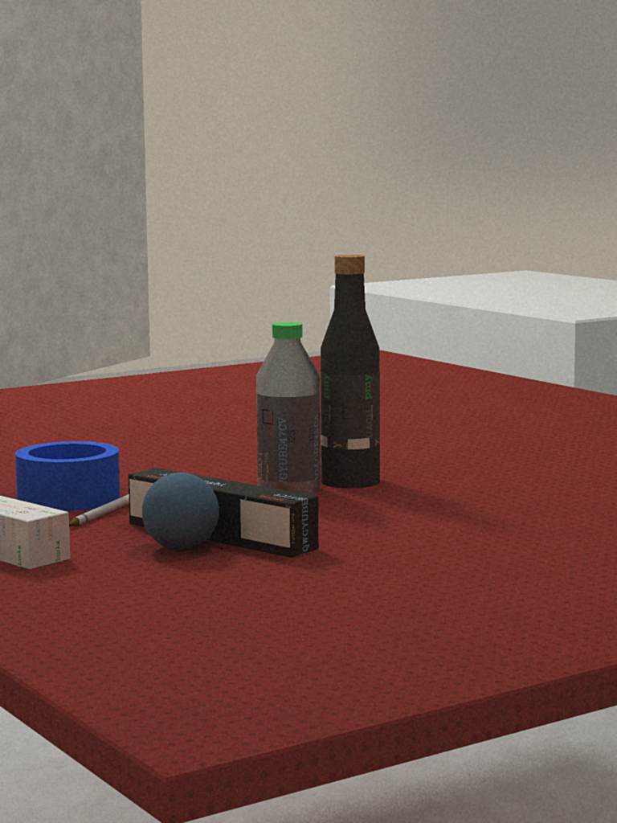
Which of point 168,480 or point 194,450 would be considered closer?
point 168,480

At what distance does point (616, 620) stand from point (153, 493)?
41.6 cm

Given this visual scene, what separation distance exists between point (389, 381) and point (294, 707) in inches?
51.38

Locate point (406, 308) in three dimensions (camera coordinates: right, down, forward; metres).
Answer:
(0.186, -0.196, 3.187)

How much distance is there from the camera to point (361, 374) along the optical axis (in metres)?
1.667

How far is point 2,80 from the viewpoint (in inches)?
233.39

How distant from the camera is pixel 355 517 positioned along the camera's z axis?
1.563 m

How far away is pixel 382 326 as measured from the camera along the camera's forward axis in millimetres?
3257

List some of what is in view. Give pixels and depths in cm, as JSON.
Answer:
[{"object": "bottle", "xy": [288, 415], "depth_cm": 163.3}]

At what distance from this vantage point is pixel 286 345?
1.639 m

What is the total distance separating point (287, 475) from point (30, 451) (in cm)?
25.3

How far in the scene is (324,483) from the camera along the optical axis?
1700 mm

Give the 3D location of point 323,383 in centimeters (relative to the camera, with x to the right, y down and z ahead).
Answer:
(1.5, -2.8, 168.4)

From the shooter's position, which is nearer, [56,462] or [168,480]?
[168,480]

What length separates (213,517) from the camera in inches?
56.60

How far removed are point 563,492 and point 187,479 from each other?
0.421 meters

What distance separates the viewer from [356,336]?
5.459 ft

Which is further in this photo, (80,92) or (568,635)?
(80,92)
